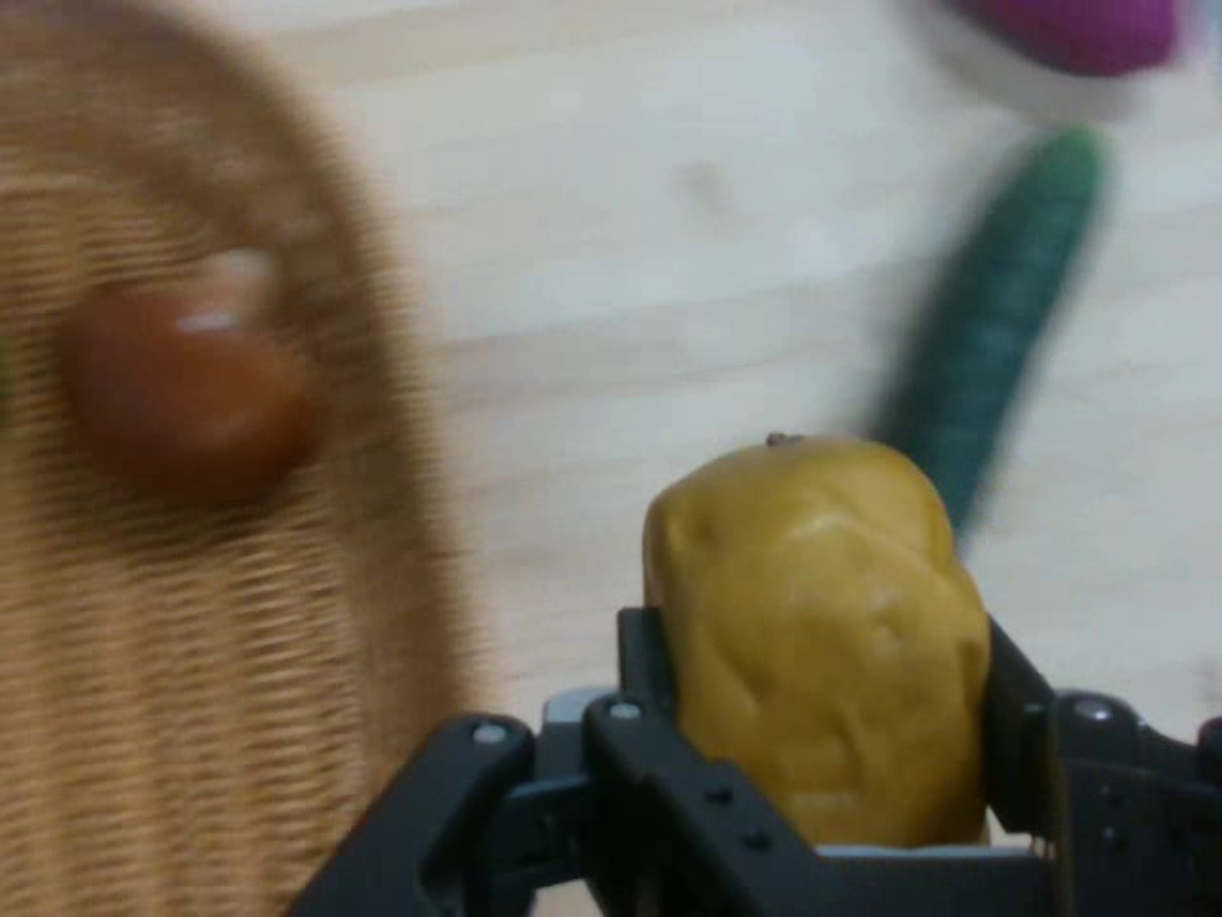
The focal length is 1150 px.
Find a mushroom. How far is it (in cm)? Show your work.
Pixel: (188, 386)
Edge pixels: (156, 288), (233, 502)
Apparent size = sqrt((233 - 156)^2 + (502 - 288)^2) = 227 px
Real size ≈ 6.5 cm
Distance from the camera = focal length * real size / apparent size = 1150 * 6.5 / 227 = 32.9 cm
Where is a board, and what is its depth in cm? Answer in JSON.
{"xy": [632, 213], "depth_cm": 39.0}
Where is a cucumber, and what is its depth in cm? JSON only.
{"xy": [997, 323], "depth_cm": 35.1}
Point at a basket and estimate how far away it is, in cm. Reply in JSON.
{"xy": [212, 707], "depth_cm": 34.4}
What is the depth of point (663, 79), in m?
0.398
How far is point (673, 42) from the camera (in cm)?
40.1
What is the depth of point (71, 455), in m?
0.355
